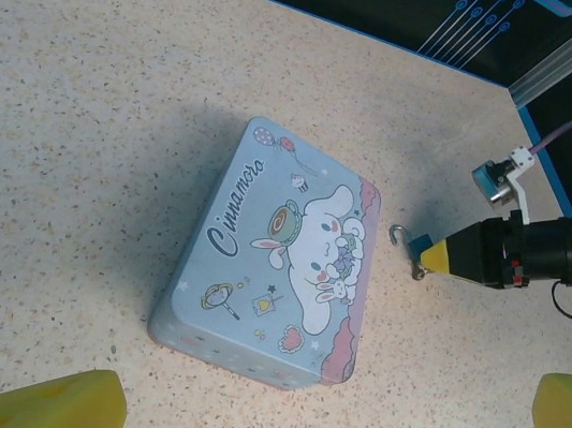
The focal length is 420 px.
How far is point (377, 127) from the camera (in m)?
0.53
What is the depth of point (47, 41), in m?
0.34
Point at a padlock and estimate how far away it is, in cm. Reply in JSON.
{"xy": [407, 252], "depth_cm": 46.5}
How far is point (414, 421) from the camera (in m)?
0.38
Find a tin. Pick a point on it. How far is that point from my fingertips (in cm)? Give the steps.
Where the fingertips would meet: pixel (327, 394), depth ≈ 9.3 cm
Tin: pixel (279, 274), depth ≈ 27.8 cm
Ahead = object depth - fingertip depth = 27.8 - 9.3 = 18.5 cm
Right of the fingertips ≈ -2.9 cm
Down from the fingertips ≈ -1.2 cm
Distance = sqrt(ahead^2 + right^2 + down^2) = sqrt(18.5^2 + (-2.9)^2 + (-1.2)^2) = 18.8 cm
